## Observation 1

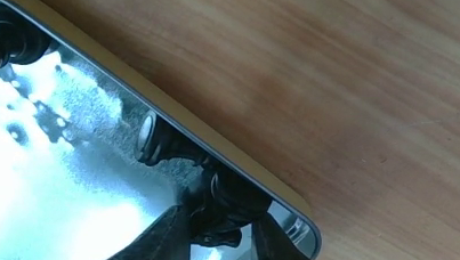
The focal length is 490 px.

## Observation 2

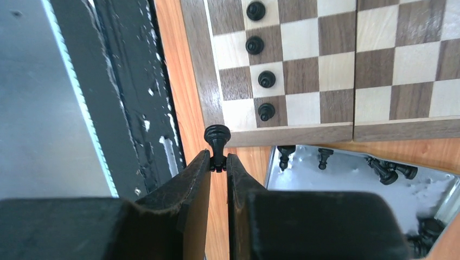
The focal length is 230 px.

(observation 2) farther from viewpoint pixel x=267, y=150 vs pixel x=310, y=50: Pixel x=267, y=150.
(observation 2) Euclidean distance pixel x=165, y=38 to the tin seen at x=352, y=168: 246 mm.
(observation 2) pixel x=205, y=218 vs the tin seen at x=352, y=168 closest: Pixel x=205, y=218.
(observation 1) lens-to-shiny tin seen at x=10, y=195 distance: 156 mm.
